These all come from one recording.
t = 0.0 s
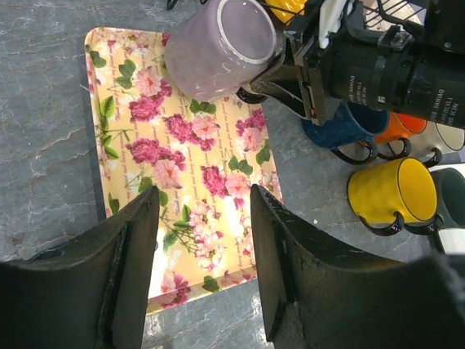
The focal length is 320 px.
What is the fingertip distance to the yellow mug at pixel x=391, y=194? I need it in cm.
about 35.9 centimeters

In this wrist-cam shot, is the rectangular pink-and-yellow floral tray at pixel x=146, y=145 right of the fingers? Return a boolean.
false

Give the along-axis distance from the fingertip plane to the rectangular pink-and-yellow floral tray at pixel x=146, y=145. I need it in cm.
about 14.6 centimeters

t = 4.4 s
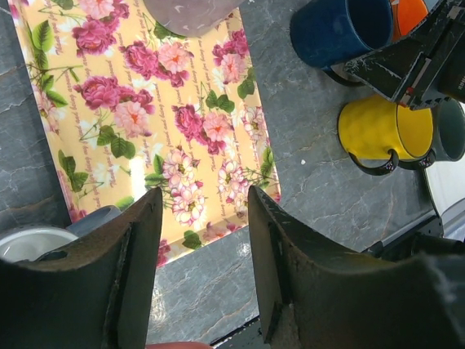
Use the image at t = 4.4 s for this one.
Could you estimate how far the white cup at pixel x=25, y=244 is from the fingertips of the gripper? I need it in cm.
about 10.3 centimeters

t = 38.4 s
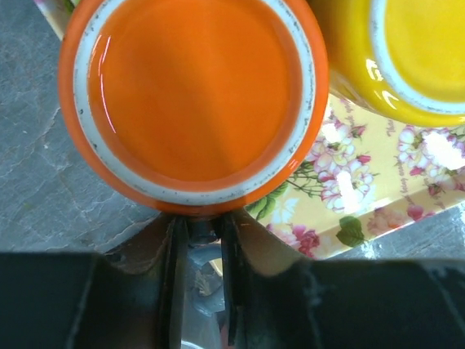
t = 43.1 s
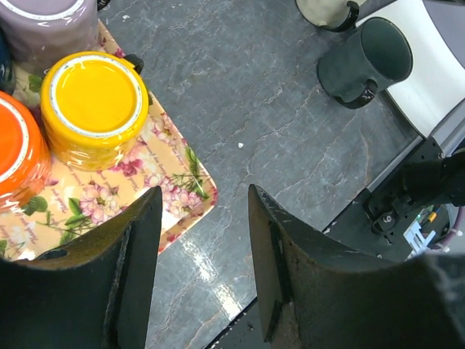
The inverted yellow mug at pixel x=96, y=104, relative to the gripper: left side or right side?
left

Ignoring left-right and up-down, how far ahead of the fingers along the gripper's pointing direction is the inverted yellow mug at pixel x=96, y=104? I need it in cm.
about 10.8 centimeters

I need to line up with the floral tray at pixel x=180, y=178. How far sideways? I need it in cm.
left by 2.9 centimeters

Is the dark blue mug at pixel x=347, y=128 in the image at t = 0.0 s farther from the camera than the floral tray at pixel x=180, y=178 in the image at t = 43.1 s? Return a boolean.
true

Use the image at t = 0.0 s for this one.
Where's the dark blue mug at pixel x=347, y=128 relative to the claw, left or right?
right

